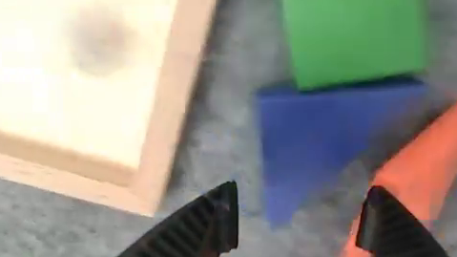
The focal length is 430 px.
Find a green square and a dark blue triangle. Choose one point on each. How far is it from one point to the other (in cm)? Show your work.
Green square: at (353, 1), depth ~ 11.3 cm
Dark blue triangle: at (315, 132), depth ~ 12.9 cm
Gap in the image plane ~ 3.5 cm
Depth gap = 12.9 - 11.3 = 1.6 cm
Total distance = sqrt(gap in the image plane**2 + depth gap**2) = sqrt(3.5**2 + 1.6**2) = 3.8 cm
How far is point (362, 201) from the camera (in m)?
0.15
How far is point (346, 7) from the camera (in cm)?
11.4
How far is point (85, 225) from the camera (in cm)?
15.4
